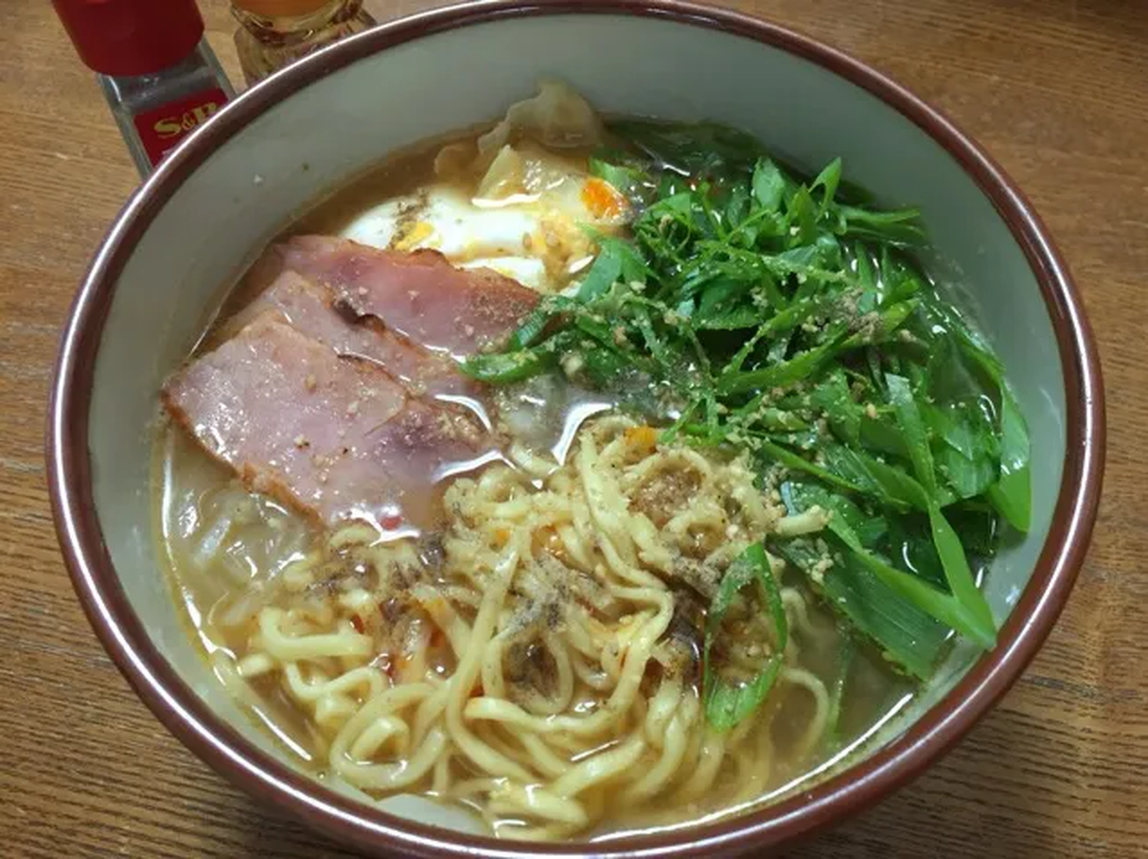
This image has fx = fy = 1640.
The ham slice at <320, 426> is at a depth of 301 mm.
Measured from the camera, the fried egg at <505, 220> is 328 mm away.
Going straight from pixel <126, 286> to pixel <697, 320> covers 103 mm.
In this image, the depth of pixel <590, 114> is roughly 333 mm.
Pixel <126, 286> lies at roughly 287 mm from the camera.
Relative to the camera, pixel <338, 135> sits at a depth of 322 mm.
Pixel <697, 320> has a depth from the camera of 302 mm.
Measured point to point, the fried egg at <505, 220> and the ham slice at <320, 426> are 59 mm apart.
